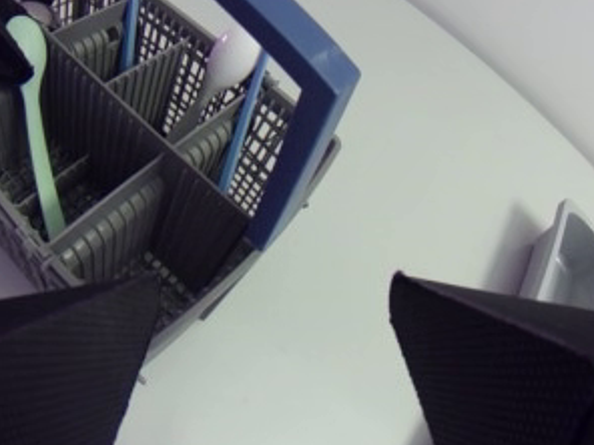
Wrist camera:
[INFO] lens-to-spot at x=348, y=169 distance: 0.399 meters
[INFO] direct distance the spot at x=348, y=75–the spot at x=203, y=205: 0.112 meters
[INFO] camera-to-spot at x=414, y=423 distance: 0.307 meters
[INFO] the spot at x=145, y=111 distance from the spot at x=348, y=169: 0.195 meters
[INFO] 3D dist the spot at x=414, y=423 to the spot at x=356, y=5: 0.496 meters
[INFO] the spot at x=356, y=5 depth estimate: 0.547 meters
